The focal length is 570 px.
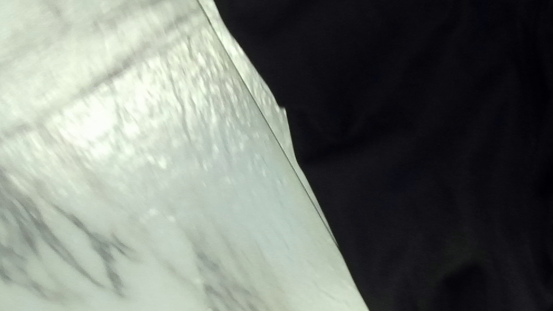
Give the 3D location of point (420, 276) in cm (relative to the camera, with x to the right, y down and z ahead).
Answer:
(5.6, 4.7, 21.5)

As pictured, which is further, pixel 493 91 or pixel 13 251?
pixel 13 251

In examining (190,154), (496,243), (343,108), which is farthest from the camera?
(190,154)

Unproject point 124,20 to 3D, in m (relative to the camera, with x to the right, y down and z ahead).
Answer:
(-0.064, -0.058, 0.268)

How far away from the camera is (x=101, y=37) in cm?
27.0

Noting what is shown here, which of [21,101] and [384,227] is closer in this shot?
[384,227]

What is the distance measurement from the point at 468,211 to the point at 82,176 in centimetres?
16.6

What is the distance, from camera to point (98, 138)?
266 millimetres

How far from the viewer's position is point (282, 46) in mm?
237

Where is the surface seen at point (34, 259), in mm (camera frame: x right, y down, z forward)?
(-104, 46, 266)

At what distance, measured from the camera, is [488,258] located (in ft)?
0.676

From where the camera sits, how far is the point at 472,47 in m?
0.219

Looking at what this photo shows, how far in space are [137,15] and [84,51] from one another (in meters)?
0.028

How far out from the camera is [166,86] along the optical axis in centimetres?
26.1

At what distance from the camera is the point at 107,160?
0.865 ft

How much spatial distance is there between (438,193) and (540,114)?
0.050 metres

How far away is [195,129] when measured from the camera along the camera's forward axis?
256mm

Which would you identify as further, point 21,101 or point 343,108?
point 21,101

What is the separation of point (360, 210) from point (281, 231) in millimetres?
37

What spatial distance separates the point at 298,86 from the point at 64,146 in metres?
0.108

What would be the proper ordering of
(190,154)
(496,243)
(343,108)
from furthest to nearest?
(190,154)
(343,108)
(496,243)

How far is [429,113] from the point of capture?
22.1cm

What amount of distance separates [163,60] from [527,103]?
154mm
